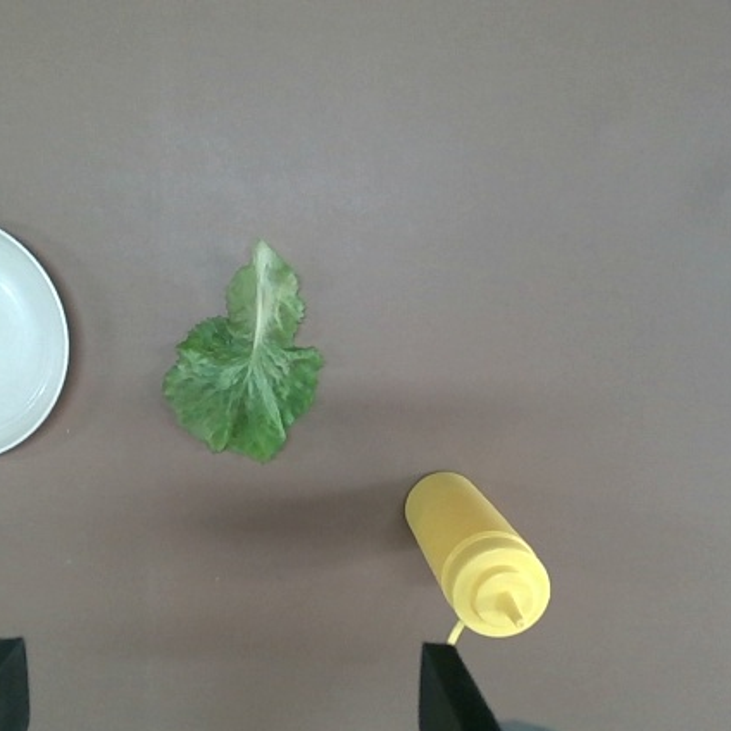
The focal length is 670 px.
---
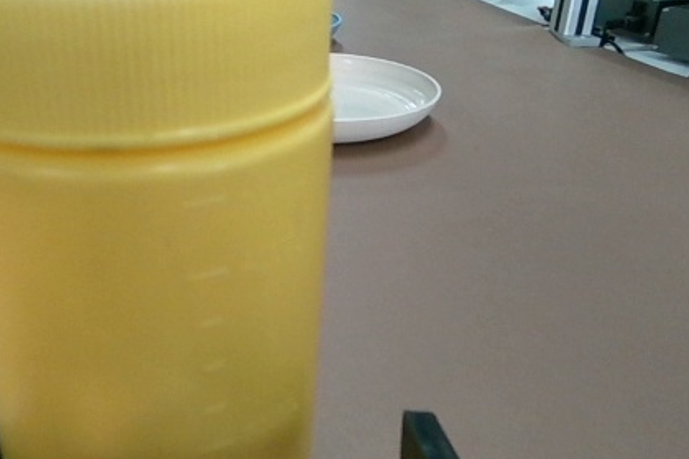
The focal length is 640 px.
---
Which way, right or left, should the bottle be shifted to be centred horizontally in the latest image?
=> right
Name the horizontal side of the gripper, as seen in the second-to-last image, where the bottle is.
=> right
